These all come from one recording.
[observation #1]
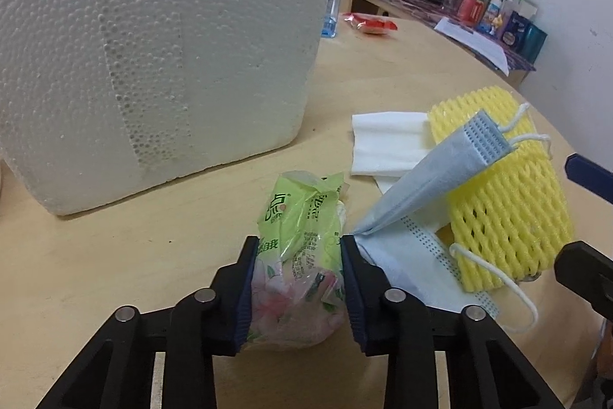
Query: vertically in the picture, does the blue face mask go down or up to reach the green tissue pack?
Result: Down.
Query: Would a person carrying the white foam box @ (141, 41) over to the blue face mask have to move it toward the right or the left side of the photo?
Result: Right.
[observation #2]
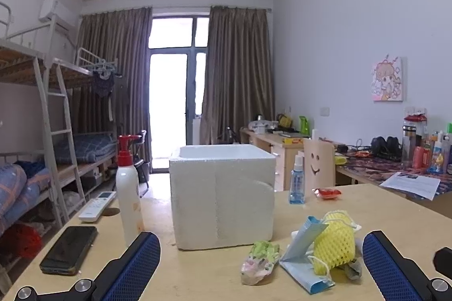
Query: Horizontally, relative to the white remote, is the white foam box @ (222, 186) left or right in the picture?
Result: Right.
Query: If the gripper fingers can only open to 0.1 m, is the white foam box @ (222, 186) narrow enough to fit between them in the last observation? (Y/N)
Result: N.
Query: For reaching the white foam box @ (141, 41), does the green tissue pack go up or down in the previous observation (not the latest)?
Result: Up.
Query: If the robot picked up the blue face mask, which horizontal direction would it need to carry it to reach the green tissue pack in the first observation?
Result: Left.
